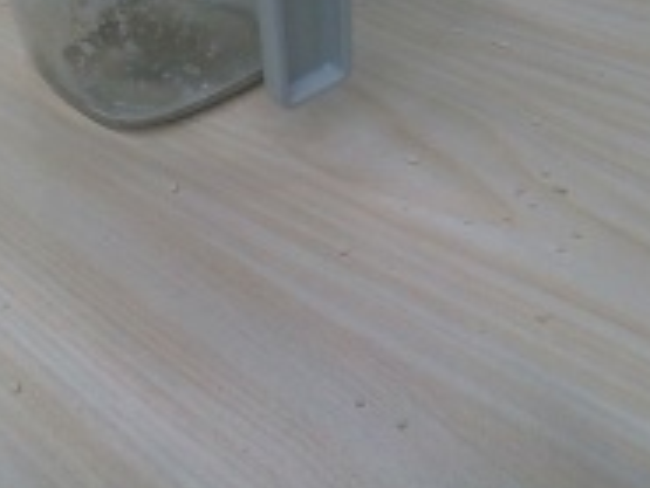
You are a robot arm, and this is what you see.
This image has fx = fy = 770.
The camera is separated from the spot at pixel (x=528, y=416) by 15 cm.
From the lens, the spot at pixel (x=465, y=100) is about 22 cm away.
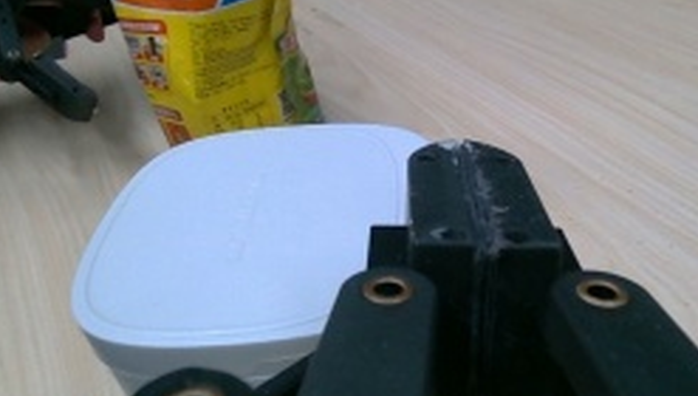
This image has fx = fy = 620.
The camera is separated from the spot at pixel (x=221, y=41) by 30 cm.
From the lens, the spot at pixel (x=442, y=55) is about 43 cm away.
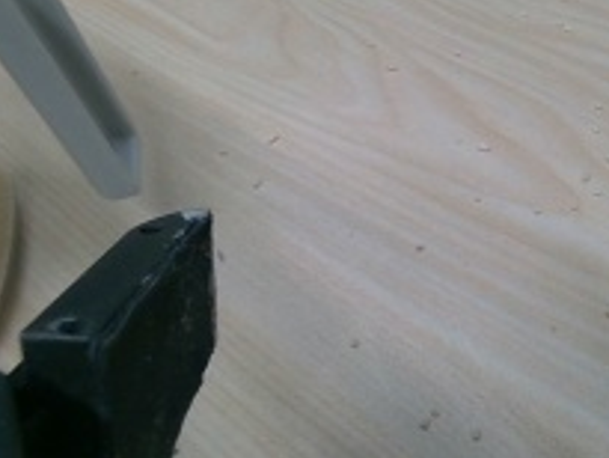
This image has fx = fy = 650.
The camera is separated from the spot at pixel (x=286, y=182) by 18 cm.
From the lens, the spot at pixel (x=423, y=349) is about 14 cm away.
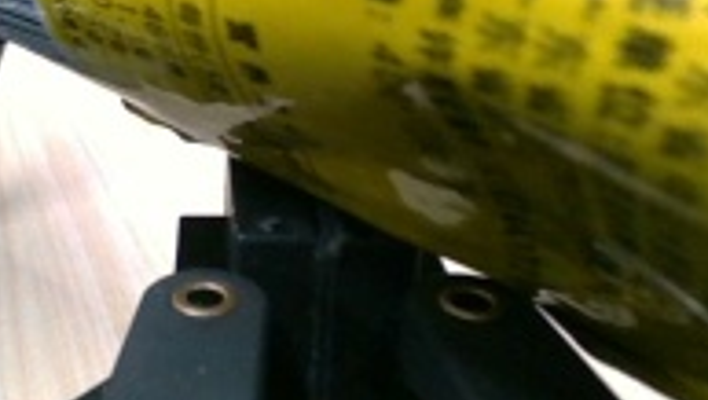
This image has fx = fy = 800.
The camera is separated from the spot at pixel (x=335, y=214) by 8 cm.
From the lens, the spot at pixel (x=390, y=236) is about 8 cm away.
